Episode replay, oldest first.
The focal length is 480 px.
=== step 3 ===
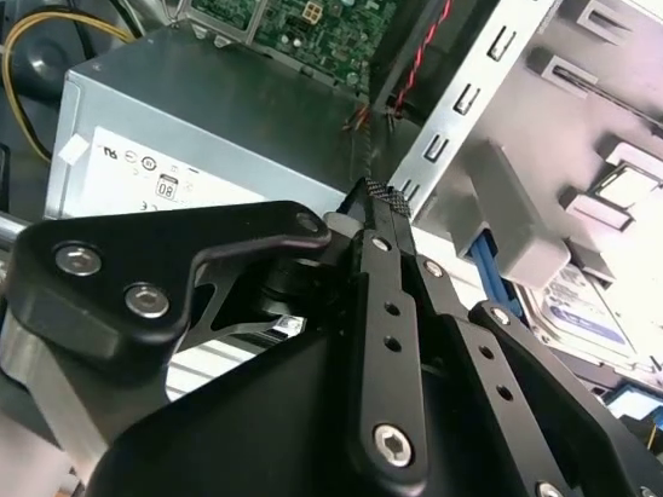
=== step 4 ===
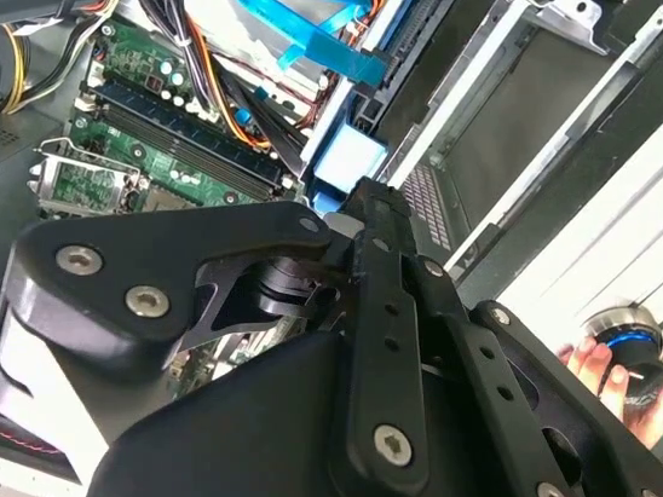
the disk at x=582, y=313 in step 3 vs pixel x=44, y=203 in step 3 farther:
disk at x=582, y=313 in step 3
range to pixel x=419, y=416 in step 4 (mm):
70
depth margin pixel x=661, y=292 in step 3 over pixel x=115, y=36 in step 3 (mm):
104
